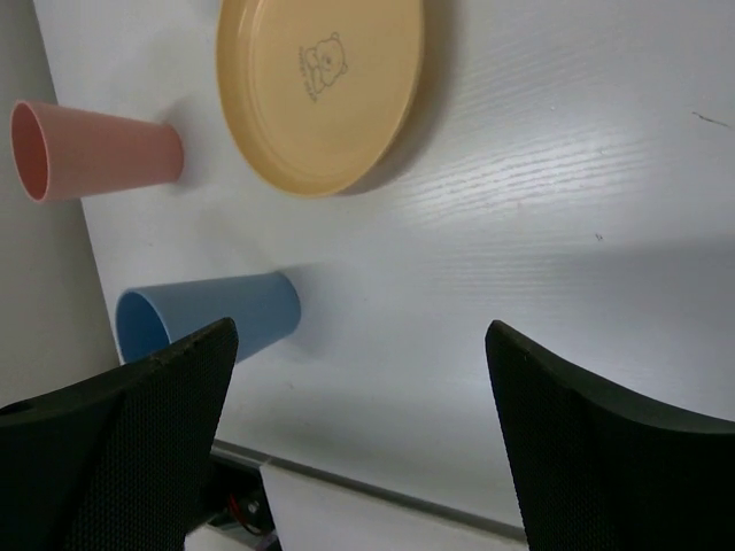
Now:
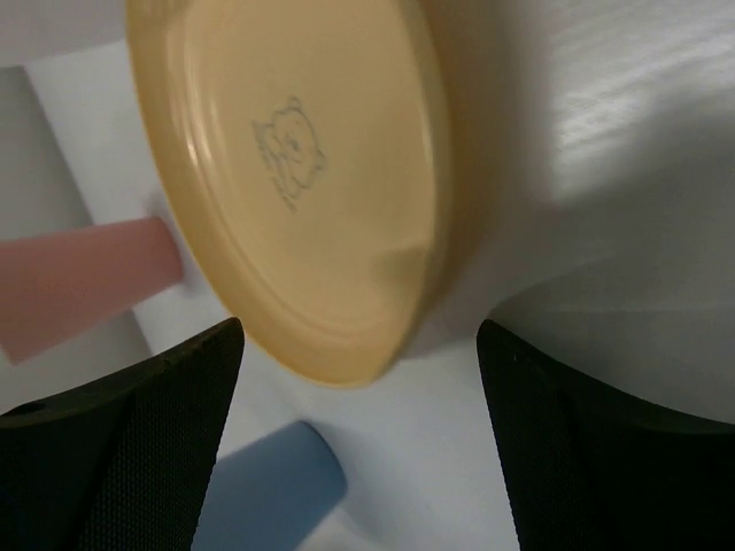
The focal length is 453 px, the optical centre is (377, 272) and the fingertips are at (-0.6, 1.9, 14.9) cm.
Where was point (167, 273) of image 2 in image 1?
[170, 168]
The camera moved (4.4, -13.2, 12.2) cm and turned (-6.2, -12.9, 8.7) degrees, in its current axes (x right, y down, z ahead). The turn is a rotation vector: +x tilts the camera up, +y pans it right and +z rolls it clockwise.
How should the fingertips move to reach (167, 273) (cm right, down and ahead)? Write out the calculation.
In image 1: (170, 168)
Lens distortion: small
With the camera's turn undone = (170, 168) rotated by (6.2, 12.9, -8.7) degrees = (264, 149)
Disparity in y = 149 − 273 = -124 px
Pixels from centre = 149 − 272 = -123 px
Depth = (focal length × move down − pixels from centre × move ahead) / disparity = (453 × (-13.2) − (-123) × 12.2) / (-124) = (-5979.6 − (-1500.6)) / (-124) = -4479 / (-124) = 36.1 cm
Right of the camera ≈ -17.0 cm
Down from the camera ≈ 0.1 cm
From the fingertips = (right, down, depth) − fingertips = (-17.0, 0.1, 36.1) − (-0.6, 1.9, 14.9) = (-16.4, -1.8, 21.2) cm
Would the fingertips close on that exact spot? no
